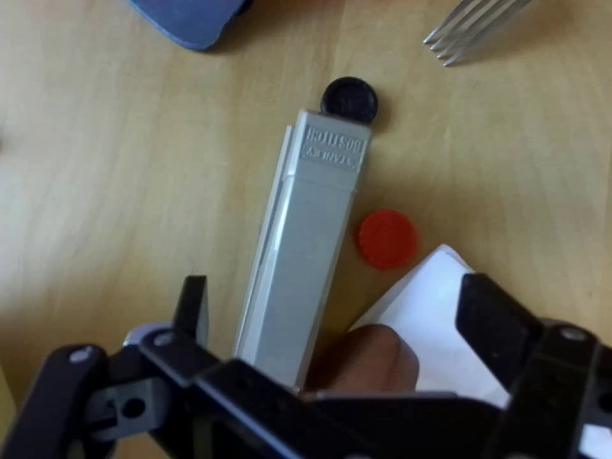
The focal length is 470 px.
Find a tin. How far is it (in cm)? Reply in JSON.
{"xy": [371, 359], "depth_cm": 22.2}
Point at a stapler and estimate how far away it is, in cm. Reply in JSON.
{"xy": [305, 236], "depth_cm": 19.1}
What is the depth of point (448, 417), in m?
0.090
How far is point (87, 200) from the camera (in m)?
0.253
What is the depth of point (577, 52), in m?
0.284
